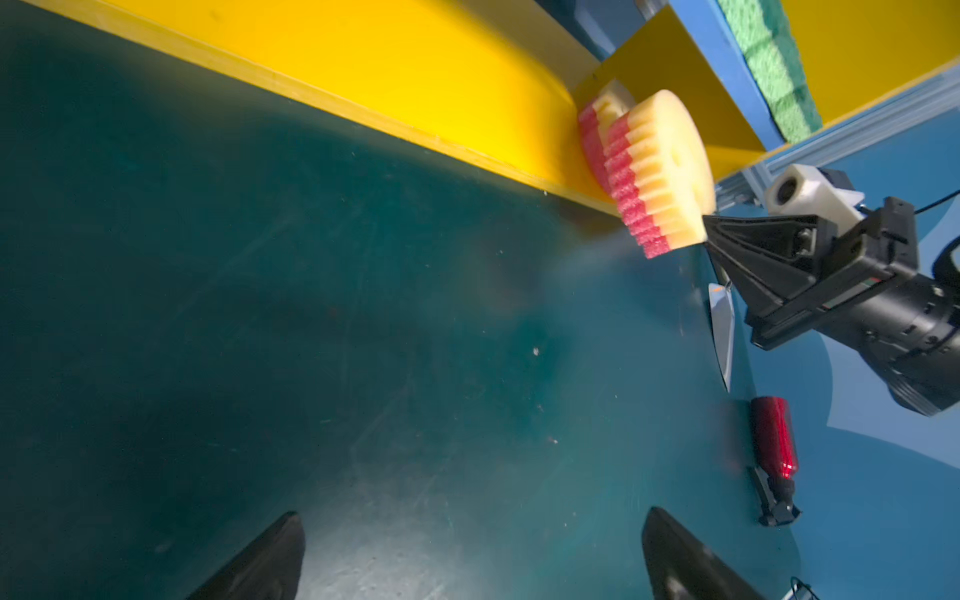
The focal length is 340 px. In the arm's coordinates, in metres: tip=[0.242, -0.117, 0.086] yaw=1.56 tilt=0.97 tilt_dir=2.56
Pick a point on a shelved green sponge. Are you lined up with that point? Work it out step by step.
Shelved green sponge: at (758, 21)
Spot straight below the gripper: (362, 497)
Gap right in the picture ≈ 0.150 m
Gap up in the picture ≈ 0.240 m
Picture right, in the arm's axes = (cos(yaw), sin(yaw)) = (cos(1.56), sin(1.56)) = (0.011, 1.000)
Picture up, in the arm's axes = (-sin(yaw), cos(yaw)) = (-1.000, 0.011)
Move = gap right × picture right + gap up × picture up = 0.150 × (0.011, 1.000) + 0.240 × (-1.000, 0.011) = (-0.238, 0.153) m
Goal = tip + move = (0.242, -0.117) + (-0.238, 0.153) = (0.004, 0.036) m
Length of the move = √((-0.238)² + 0.153²) = 0.283 m
Lined up (within 0.02 m)? 0.283 ≥ 0.02, so no
